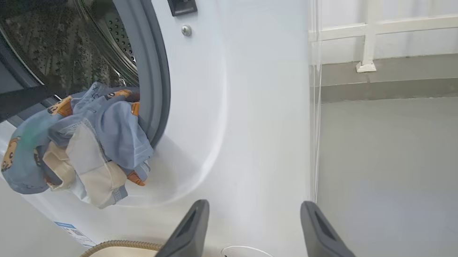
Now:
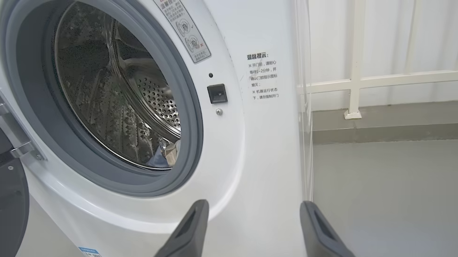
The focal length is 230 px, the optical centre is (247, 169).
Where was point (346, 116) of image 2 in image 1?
[359, 68]
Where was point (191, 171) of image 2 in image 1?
[161, 126]
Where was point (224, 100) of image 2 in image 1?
[192, 10]
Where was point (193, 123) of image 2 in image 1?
[152, 52]
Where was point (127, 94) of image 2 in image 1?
[95, 41]
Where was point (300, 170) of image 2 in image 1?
[310, 120]
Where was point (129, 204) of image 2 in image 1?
hidden
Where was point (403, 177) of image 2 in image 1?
[422, 138]
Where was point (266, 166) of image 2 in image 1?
[261, 116]
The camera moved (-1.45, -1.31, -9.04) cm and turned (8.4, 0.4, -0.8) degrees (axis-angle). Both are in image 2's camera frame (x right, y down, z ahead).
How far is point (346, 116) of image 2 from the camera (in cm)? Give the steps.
Match in image 1: (359, 68)
Lens distortion: small
Without the rotation = (359, 68) rotated by (-8.4, -0.4, 0.8) degrees = (353, 108)
Shift in y = 108 - 116 = -8 px, too small to triangulate
Estimated depth ≈ 102.7 cm
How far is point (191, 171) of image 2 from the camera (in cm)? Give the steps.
Match in image 1: (161, 126)
Lens distortion: small
Without the rotation = (161, 126) rotated by (-8.4, -0.4, 0.8) degrees = (161, 159)
Shift in x = 161 - 191 = -30 px
Pixels from centre = 161 - 247 = -86 px
Depth = (focal length * move right - pixels from centre * move ahead) / shift = (230 * (-1.45) - (-86) * (-9.04)) / (-30) = (-333.5 - 777.44) / (-30) = -1110.94 / (-30) = 37.0 cm
